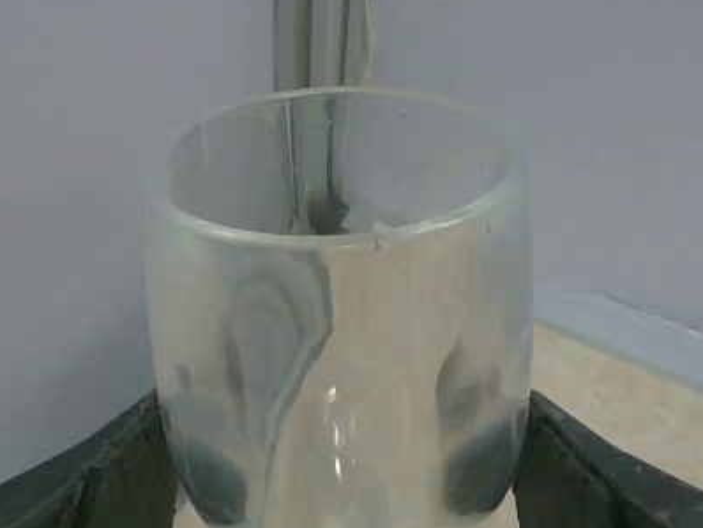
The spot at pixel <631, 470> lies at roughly 4 inches from the camera.
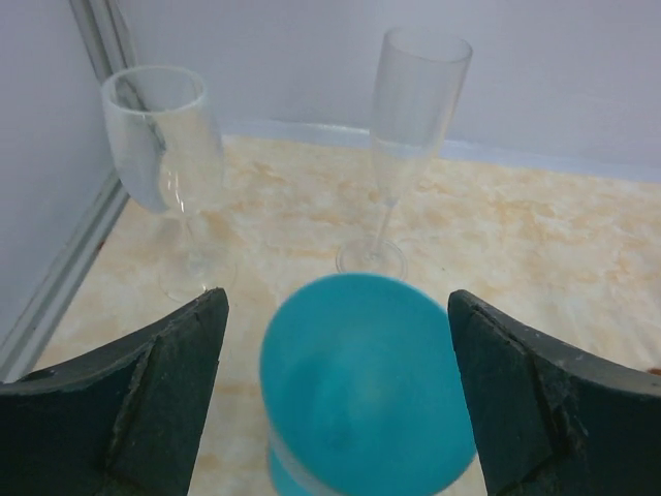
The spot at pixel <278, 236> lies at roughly 16 inches from the camera.
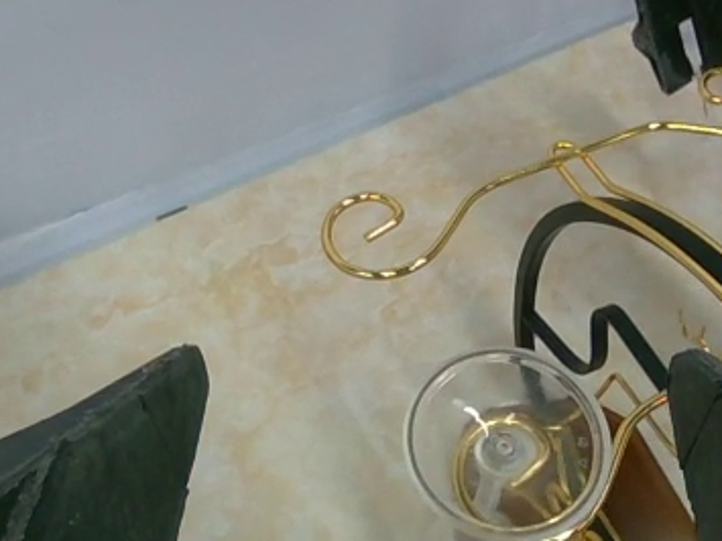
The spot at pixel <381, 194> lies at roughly 26 inches from the camera.
